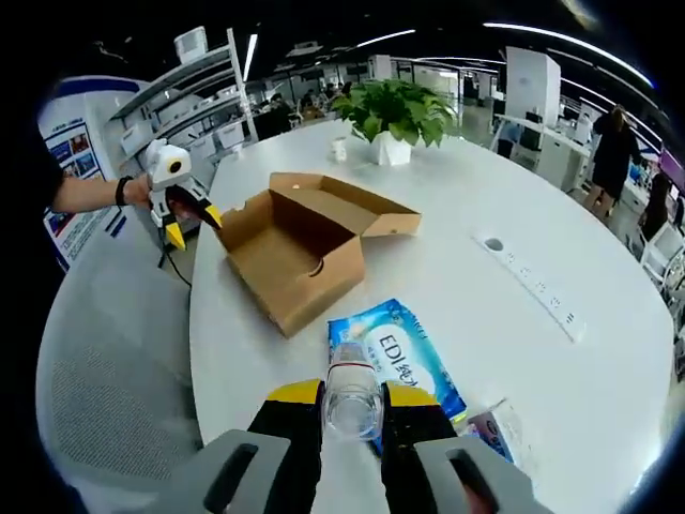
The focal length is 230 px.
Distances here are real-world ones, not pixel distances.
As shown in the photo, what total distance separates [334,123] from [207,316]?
1.56 metres

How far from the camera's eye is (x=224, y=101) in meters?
1.52

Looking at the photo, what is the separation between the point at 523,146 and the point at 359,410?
180.23 inches

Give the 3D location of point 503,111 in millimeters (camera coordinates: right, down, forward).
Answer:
(3377, -3649, 3165)

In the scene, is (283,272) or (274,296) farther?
(283,272)

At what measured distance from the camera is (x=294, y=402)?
0.08 meters

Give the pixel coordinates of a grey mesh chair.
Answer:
(96, 364)

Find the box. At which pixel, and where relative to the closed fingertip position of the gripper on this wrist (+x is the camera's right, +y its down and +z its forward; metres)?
[300,241], offset (-0.116, -0.125, 0.320)

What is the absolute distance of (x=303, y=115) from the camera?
453.7cm

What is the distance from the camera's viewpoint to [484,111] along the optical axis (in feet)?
11.73

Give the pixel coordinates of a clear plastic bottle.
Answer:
(351, 369)

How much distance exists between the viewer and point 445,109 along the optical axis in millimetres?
490

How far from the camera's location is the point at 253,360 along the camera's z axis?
0.952 ft

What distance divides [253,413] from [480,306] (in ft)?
1.18

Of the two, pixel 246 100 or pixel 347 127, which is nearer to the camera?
pixel 347 127

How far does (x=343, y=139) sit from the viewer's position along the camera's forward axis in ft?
2.29

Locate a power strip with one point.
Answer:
(530,289)

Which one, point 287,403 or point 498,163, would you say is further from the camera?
point 498,163

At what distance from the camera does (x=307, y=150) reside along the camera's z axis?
0.92 meters

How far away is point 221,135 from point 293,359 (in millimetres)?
2376

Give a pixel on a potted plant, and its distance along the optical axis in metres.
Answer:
(391, 112), 0.505 metres

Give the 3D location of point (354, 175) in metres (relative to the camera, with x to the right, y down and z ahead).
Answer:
(0.009, -0.309, 0.647)
